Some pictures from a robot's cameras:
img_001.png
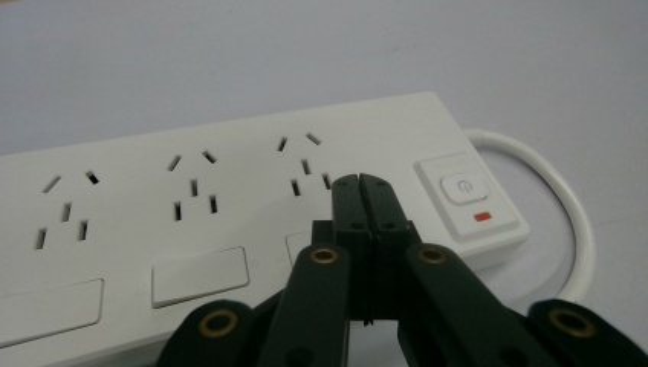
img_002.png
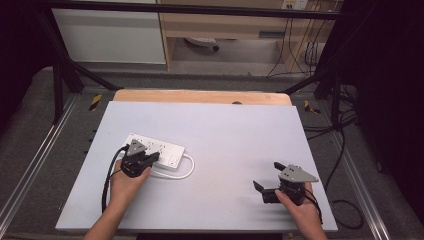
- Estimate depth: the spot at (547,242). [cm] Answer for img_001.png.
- around 14.9 cm
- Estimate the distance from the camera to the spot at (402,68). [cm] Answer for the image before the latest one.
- around 21.9 cm
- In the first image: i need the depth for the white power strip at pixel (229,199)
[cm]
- around 12.4 cm
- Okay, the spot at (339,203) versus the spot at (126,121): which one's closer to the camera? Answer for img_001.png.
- the spot at (339,203)
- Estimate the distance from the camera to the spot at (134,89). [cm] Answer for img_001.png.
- around 19.3 cm
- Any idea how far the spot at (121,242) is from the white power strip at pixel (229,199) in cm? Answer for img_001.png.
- around 3.8 cm
